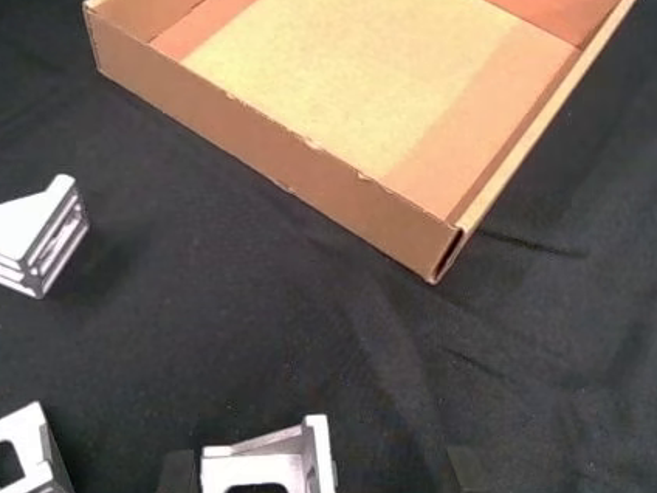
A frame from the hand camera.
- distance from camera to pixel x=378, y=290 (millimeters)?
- Approximately 265 mm.
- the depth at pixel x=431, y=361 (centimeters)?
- Approximately 25.2 cm.
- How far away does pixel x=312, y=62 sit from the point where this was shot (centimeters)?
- Approximately 32.8 cm.
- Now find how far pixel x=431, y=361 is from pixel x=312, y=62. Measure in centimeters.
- Approximately 17.2 cm.
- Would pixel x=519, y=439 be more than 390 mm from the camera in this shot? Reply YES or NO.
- NO.
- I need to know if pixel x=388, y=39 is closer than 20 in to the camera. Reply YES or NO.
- YES.
